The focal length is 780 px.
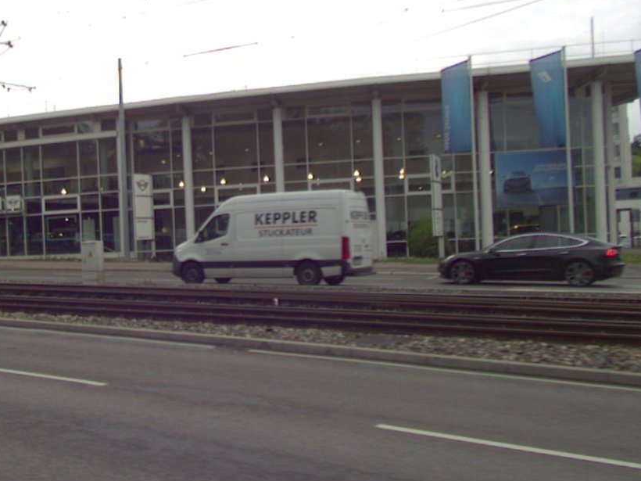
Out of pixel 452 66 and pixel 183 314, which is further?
pixel 452 66

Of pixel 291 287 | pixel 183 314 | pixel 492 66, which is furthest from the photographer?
pixel 492 66

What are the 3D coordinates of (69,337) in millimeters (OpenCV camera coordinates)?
(-3929, 1492, 11788)

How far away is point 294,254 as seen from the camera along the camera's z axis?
69.8 ft

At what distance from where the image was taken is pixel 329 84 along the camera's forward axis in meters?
40.7

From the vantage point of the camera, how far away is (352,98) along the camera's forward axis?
4358cm

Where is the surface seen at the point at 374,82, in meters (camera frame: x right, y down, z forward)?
(2.52, -7.70, 40.39)

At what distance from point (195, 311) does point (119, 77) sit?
28.9 metres

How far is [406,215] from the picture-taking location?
21941mm

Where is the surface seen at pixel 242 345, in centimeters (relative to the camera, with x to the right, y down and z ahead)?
(-111, 144, 1107)

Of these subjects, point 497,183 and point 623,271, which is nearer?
point 623,271

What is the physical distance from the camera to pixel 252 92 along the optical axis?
135ft

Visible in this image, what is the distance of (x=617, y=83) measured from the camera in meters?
44.6

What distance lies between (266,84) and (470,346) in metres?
34.1

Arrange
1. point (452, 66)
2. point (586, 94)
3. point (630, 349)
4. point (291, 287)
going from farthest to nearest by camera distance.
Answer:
point (586, 94) → point (452, 66) → point (291, 287) → point (630, 349)

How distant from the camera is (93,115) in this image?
42.9 metres

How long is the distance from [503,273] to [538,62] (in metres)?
14.5

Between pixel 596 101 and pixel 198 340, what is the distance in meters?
34.5

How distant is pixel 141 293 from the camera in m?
18.1

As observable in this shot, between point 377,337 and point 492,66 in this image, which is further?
point 492,66

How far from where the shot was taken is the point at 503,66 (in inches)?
1583

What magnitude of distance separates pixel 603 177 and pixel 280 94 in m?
16.1

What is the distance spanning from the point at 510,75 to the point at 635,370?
109 feet
